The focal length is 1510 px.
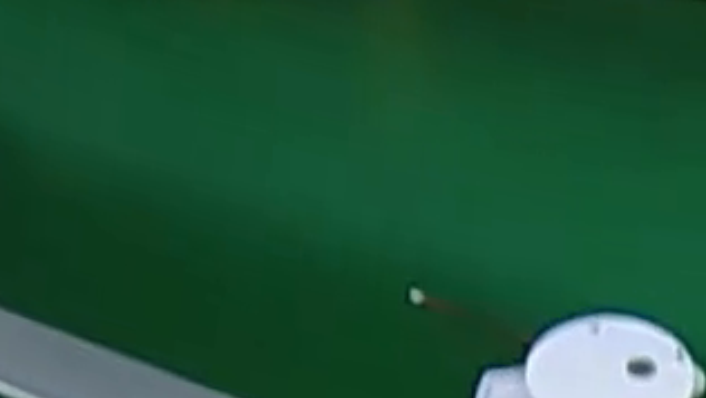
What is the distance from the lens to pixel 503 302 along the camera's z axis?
3.184 feet

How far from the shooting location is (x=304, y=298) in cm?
90.9

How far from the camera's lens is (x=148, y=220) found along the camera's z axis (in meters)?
0.864

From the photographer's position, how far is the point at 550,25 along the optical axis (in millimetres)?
1047

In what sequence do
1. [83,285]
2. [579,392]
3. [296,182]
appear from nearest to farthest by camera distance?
[579,392]
[83,285]
[296,182]

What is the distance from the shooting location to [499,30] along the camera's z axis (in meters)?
1.049

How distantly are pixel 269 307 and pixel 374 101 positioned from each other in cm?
16.8

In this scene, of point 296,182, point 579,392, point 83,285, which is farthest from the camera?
point 296,182

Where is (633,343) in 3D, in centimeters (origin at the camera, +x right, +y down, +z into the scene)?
(11.0, 5.7, 58.3)

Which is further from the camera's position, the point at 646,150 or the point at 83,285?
the point at 646,150

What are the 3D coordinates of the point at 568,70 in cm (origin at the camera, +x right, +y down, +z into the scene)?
(14.7, -8.8, 102.5)

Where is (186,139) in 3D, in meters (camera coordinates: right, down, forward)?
(-0.099, -0.035, 0.918)

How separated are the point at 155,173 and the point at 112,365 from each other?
0.234 m

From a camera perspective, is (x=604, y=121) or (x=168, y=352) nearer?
(x=168, y=352)

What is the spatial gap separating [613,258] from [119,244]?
336 mm

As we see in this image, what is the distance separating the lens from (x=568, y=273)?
0.988 meters

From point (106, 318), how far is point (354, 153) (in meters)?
0.203

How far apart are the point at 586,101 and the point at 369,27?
16.4 cm

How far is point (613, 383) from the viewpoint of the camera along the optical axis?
567mm

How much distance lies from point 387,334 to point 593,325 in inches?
13.62

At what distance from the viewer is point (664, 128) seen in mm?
1013

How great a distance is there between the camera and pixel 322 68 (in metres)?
1.013

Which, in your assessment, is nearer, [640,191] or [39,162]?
[39,162]
